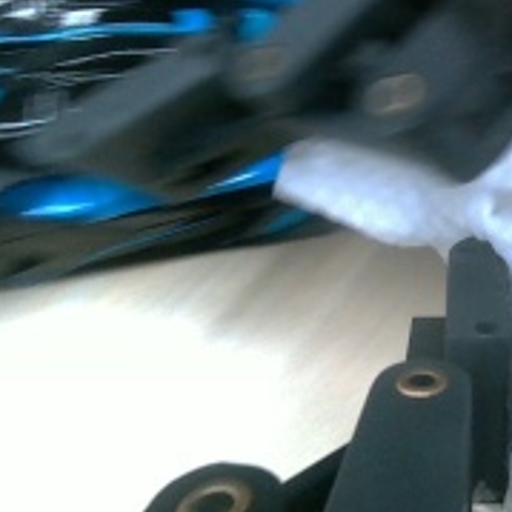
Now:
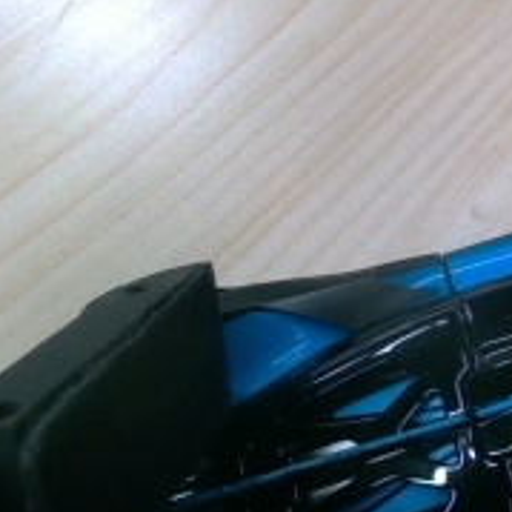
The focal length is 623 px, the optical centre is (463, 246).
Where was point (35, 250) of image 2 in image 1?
out of view
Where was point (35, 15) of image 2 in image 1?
out of view
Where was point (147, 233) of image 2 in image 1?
out of view
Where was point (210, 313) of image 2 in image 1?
on the gripper
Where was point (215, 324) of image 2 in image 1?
on the gripper
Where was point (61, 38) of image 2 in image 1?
out of view
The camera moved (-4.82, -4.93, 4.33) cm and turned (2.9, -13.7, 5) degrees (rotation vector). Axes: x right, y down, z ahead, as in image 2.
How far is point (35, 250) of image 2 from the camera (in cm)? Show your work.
In image 1: out of view, so can't triangulate
Depth by eye ≈ 13.3 cm
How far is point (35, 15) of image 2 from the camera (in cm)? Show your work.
In image 1: out of view, so can't triangulate
Depth by eye ≈ 16.4 cm
